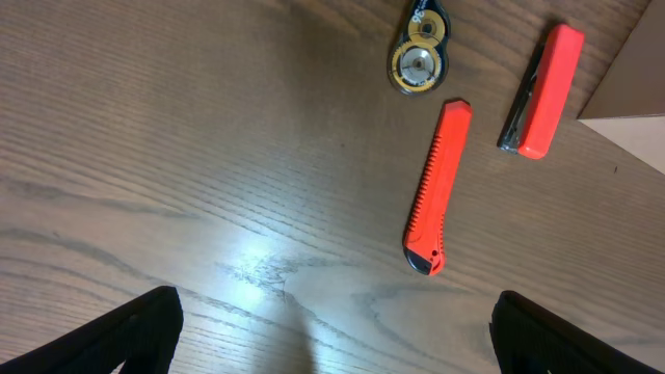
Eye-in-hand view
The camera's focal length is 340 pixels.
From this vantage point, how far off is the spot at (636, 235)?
31.0 cm
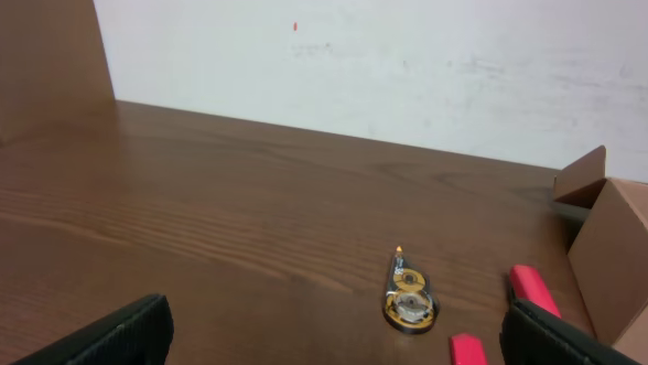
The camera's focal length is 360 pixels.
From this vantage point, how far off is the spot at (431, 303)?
30.0 cm
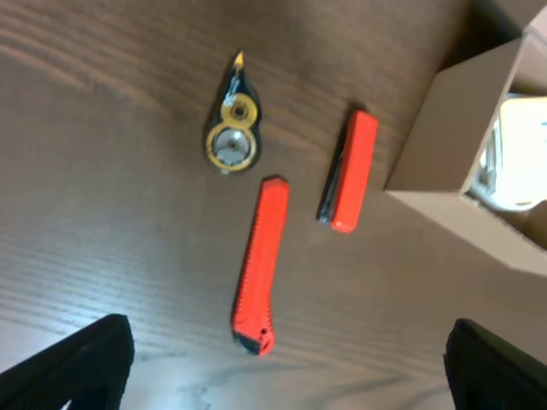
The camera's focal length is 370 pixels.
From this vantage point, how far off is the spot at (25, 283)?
26.8 cm
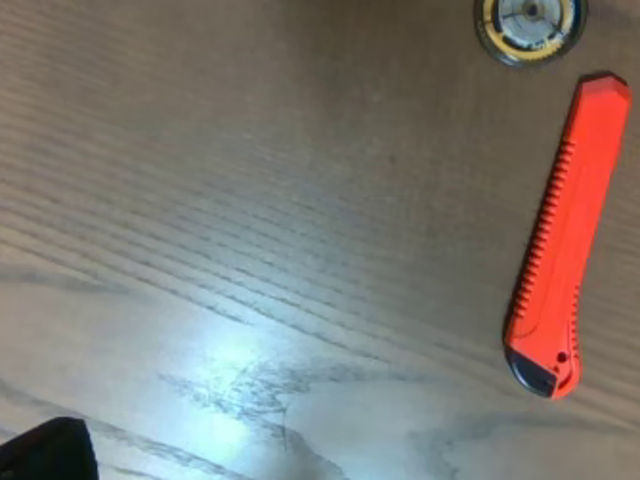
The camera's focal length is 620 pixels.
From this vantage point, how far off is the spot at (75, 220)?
28.9 cm
